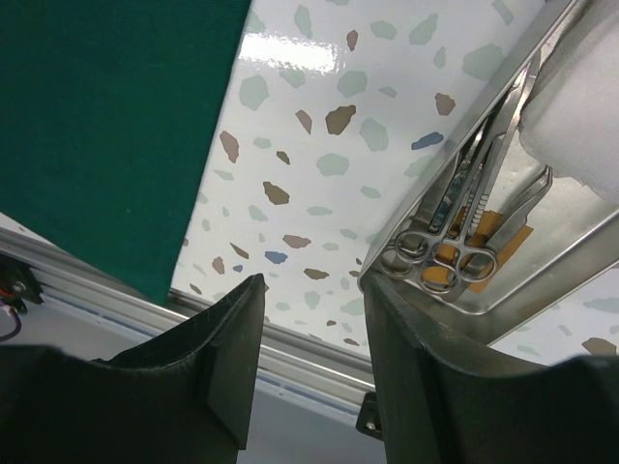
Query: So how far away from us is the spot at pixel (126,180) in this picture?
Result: Roughly 28.4 cm.
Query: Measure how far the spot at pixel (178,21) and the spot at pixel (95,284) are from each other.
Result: About 32.4 cm.
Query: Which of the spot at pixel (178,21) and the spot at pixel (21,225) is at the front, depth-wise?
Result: Should be the spot at pixel (178,21).
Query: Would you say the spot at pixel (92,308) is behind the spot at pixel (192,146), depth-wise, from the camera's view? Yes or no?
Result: Yes.
